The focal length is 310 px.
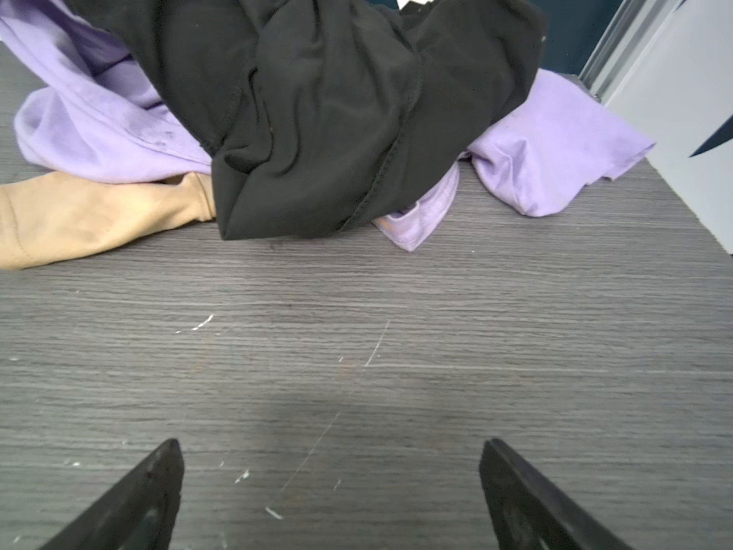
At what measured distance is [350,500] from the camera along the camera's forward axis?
0.122m

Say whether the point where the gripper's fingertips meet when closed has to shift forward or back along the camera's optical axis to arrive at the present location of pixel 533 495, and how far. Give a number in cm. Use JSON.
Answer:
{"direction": "back", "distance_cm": 1.9}

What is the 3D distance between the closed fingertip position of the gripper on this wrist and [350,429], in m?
0.045

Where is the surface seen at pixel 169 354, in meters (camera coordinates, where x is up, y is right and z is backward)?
(-0.037, -0.098, -0.143)

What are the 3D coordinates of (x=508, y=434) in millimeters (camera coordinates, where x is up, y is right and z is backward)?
(-67, 63, -145)

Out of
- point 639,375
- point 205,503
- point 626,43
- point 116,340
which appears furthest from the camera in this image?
point 626,43

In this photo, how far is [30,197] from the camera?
0.180m

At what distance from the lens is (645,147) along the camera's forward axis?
0.820ft

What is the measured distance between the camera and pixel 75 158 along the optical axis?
17.8cm

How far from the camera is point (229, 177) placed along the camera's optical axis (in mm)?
137

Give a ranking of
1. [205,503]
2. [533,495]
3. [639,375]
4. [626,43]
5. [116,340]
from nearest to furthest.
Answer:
1. [533,495]
2. [205,503]
3. [116,340]
4. [639,375]
5. [626,43]

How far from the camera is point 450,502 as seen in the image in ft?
0.415

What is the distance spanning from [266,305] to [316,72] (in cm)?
12.1

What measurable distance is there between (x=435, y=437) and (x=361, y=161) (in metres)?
0.124

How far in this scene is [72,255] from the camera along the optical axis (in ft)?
0.513

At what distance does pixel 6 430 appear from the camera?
116 millimetres

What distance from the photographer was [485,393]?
0.154 meters

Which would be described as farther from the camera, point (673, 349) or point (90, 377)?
point (673, 349)

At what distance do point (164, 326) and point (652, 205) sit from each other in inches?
13.39

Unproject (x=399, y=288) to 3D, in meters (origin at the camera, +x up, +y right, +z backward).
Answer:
(-0.008, 0.018, -0.181)

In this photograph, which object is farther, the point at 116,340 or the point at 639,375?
the point at 639,375

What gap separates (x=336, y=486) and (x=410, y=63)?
19.8 cm

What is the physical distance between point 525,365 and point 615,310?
0.071 meters

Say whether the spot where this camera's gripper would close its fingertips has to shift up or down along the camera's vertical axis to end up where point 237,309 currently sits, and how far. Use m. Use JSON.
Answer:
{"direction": "up", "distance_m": 0.034}

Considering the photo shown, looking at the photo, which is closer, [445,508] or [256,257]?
[445,508]

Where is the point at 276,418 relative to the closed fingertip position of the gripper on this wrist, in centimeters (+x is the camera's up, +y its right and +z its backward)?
(-0.9, -3.0, -4.1)

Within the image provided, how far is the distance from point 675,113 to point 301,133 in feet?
1.289
